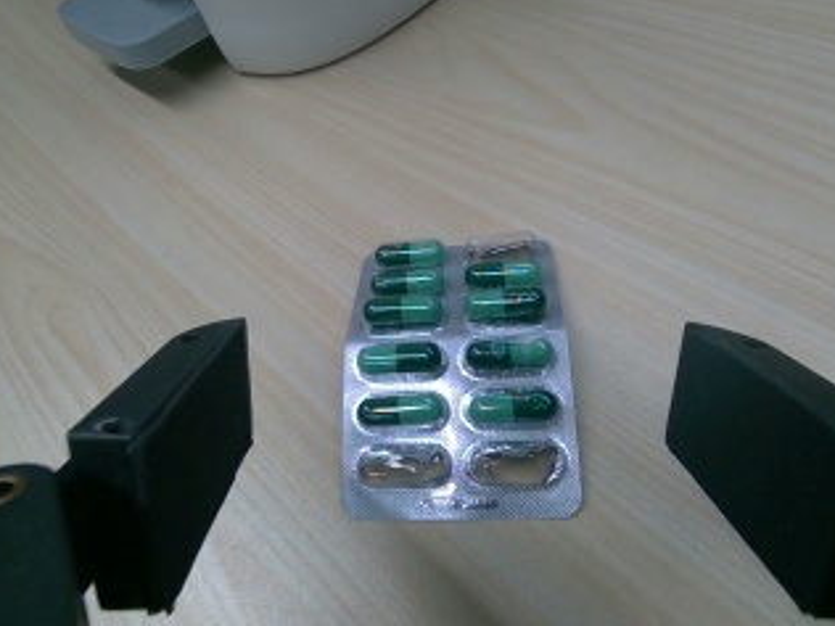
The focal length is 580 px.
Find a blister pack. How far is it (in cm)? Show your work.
Pixel: (458, 376)
Opposite edges: (344, 377), (572, 377)
Apparent span = 572 - 344 = 228 px
Real span ≈ 5.7 cm
Depth = focal length × real span / apparent span = 580 × 5.7 / 228 = 14.5 cm
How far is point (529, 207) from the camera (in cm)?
18.2
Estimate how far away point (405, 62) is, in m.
0.232
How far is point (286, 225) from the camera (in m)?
0.195
